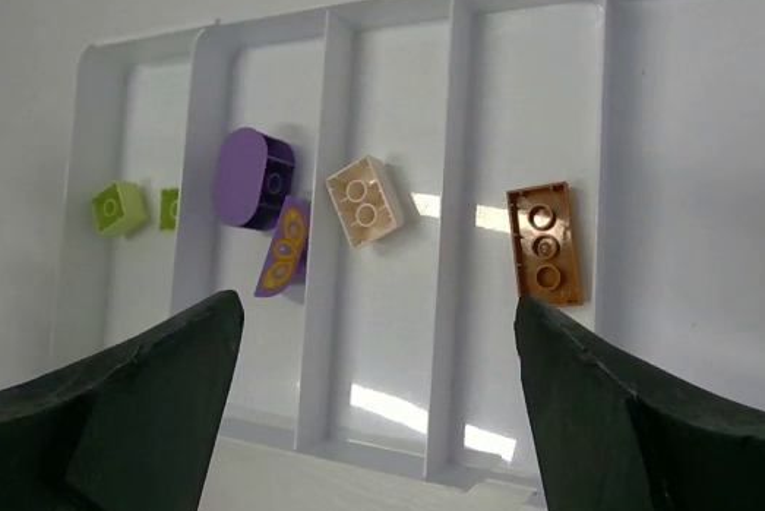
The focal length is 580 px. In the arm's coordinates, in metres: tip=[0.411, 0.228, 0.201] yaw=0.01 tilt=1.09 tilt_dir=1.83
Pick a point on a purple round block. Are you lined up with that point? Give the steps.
Purple round block: pixel (256, 161)
Spot straight below the gripper: (534, 316)
Offset right in the image ≈ -0.158 m
Offset up in the image ≈ 0.096 m
Image right, in the arm's axes = (cos(yaw), sin(yaw)) = (cos(0.01), sin(0.01)) = (1.000, 0.010)
Image up, in the arm's axes = (-sin(yaw), cos(yaw)) = (-0.010, 1.000)
Move = offset right × image right + offset up × image up = -0.158 × (1.000, 0.010) + 0.096 × (-0.010, 1.000) = (-0.159, 0.094) m
Target = tip + move = (0.411, 0.228) + (-0.159, 0.094) = (0.252, 0.322) m
Length of the move = √((-0.159)² + 0.094²) = 0.185 m
Lined up (within 0.02 m)? 0.185 ≥ 0.02, so no
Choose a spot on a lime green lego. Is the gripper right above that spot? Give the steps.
Lime green lego: pixel (119, 213)
Spot straight below the gripper: (534, 316)
Offset right in the image ≈ -0.298 m
Offset up in the image ≈ 0.078 m
Image right, in the arm's axes = (cos(yaw), sin(yaw)) = (cos(0.01), sin(0.01)) = (1.000, 0.010)
Image up, in the arm's axes = (-sin(yaw), cos(yaw)) = (-0.010, 1.000)
Move = offset right × image right + offset up × image up = -0.298 × (1.000, 0.010) + 0.078 × (-0.010, 1.000) = (-0.299, 0.075) m
Target = tip + move = (0.411, 0.228) + (-0.299, 0.075) = (0.112, 0.303) m
Length of the move = √((-0.299)² + 0.075²) = 0.308 m
Lined up (within 0.02 m)? 0.308 ≥ 0.02, so no
